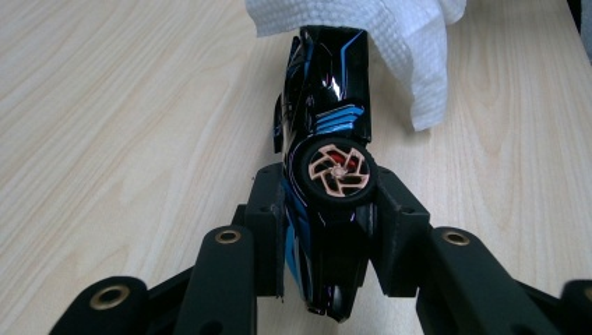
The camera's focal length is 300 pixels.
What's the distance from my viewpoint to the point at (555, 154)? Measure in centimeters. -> About 16.2 cm.
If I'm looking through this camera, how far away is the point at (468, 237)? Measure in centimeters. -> About 6.6 cm.
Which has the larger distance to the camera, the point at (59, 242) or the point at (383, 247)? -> The point at (59, 242).
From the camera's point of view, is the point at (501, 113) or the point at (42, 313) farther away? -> The point at (501, 113).
